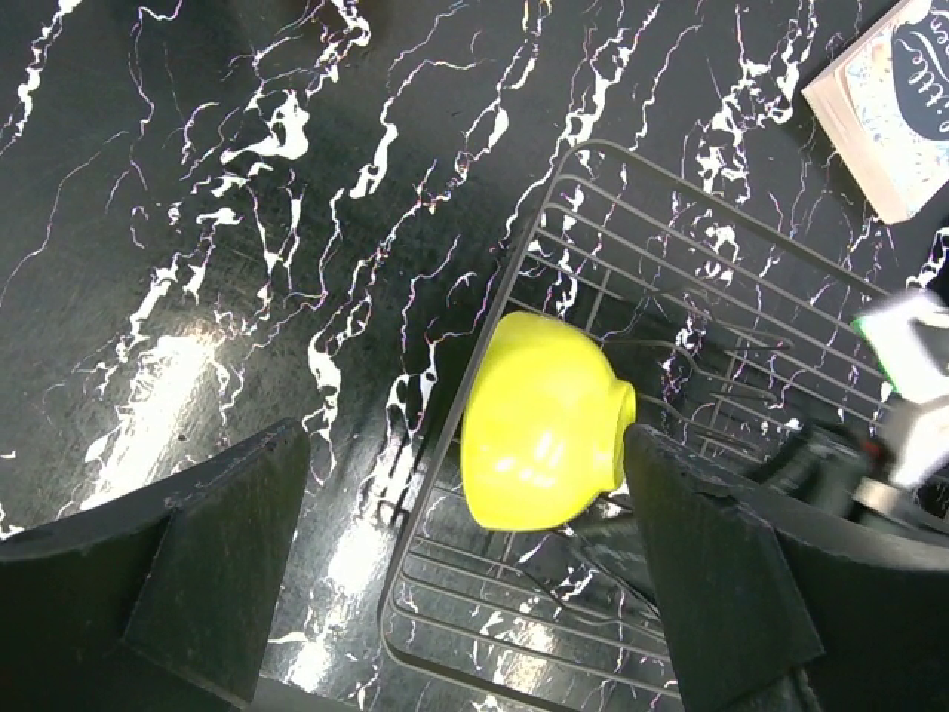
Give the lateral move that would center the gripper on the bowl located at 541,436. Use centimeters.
Right: 2.9 cm
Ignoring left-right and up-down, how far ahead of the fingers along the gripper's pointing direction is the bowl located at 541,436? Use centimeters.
5.2 cm
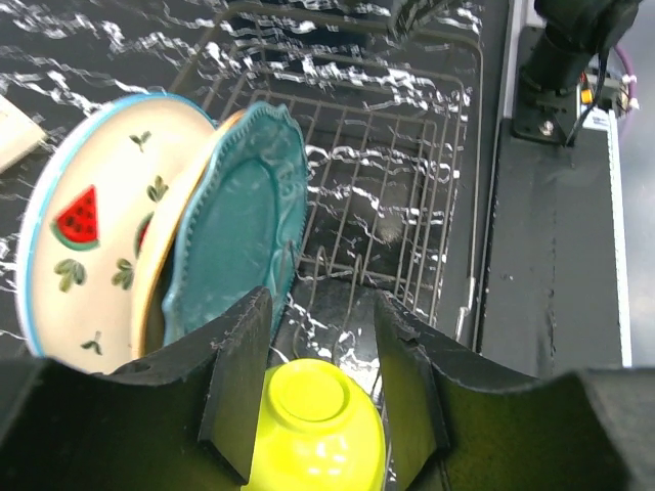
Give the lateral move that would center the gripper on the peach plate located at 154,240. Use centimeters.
Left: 7.6 cm
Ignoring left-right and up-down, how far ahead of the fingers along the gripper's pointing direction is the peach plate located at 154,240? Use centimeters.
3.5 cm
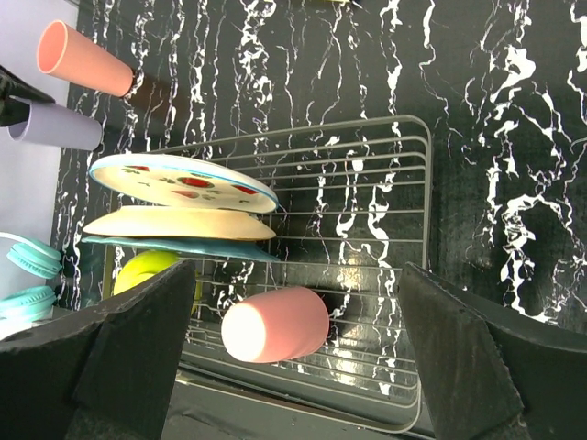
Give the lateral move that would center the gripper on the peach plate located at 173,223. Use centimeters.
Left: 10.7 cm
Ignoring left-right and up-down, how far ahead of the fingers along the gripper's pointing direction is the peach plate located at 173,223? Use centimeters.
12.4 cm
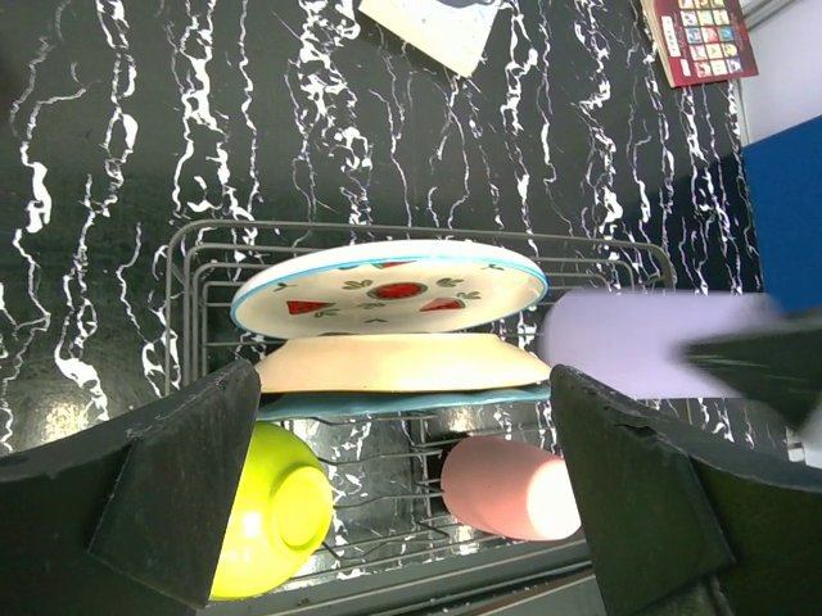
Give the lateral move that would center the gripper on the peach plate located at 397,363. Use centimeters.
Left: 0.6 cm
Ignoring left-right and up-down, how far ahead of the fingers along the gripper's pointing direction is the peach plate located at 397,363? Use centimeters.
5.6 cm
